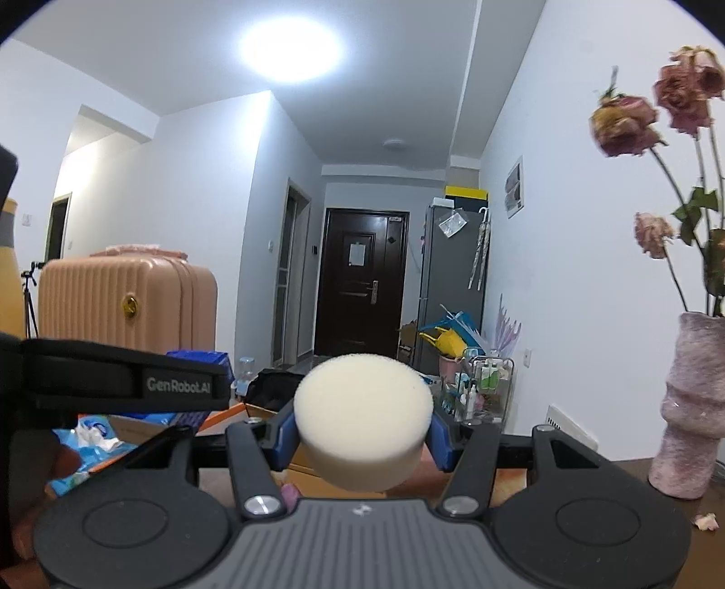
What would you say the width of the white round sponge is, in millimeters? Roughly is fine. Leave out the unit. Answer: 47
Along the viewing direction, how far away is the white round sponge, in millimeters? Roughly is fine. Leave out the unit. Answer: 117
